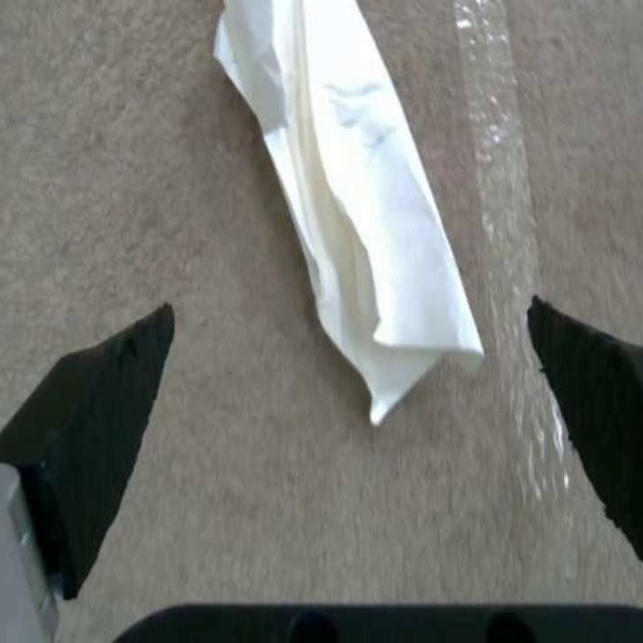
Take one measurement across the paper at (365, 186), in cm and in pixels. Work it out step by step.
True span ≈ 7.9 cm
Edges: (291, 216), (422, 164)
Apparent span = √((422 - 291)² + (216 - 164)²) = 141 px
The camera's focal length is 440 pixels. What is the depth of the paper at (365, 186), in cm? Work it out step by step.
Distance = focal length × true span / apparent span = 440 × 7.9 / 141 = 24.7 cm
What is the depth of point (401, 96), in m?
0.298
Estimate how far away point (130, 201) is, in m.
0.266
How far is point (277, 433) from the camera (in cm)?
26.4
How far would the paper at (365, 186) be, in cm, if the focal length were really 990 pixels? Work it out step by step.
Distance = focal length × true span / apparent span = 990 × 7.9 / 141 = 55.5 cm
